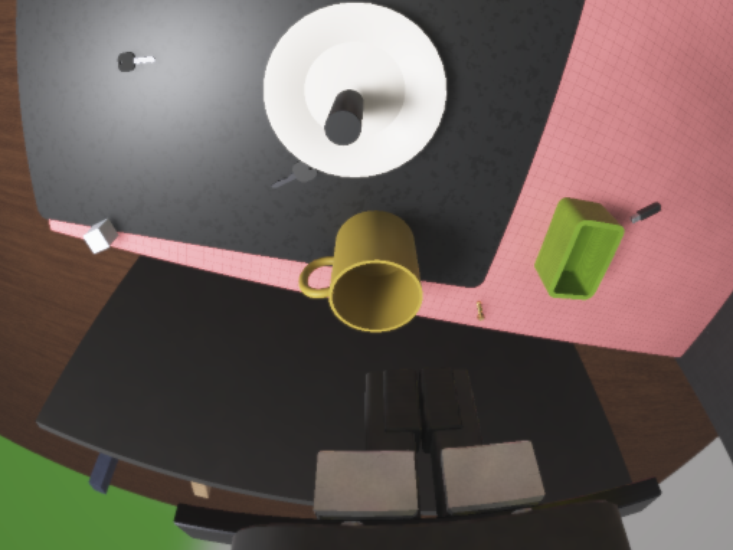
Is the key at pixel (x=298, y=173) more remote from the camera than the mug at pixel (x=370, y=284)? Nope.
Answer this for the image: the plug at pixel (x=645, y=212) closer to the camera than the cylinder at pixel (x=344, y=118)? Nope.
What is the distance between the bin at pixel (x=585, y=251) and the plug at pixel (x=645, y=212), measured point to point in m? About 0.095 m.
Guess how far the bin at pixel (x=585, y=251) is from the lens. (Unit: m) About 0.452 m.
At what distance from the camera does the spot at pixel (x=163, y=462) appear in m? About 0.501 m.
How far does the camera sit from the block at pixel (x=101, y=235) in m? About 0.420 m.
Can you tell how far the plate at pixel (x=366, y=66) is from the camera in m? About 0.335 m.
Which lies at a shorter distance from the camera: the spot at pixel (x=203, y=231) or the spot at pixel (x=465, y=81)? The spot at pixel (x=465, y=81).
